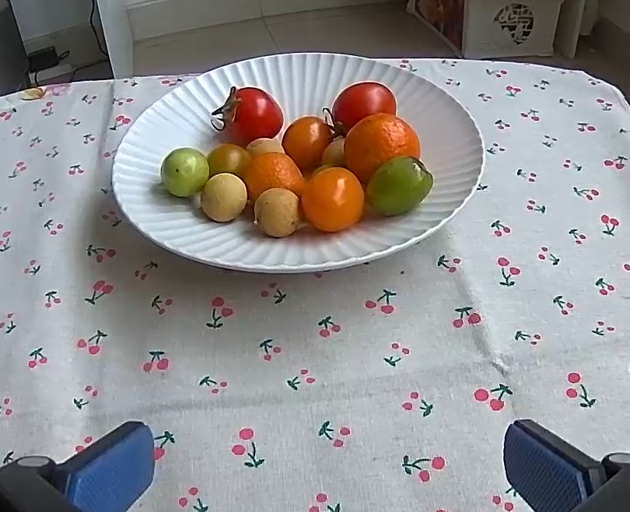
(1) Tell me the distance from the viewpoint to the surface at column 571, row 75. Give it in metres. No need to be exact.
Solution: 0.44
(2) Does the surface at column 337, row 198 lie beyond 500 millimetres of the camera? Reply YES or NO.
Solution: NO
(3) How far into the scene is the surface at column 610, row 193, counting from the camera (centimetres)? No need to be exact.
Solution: 34
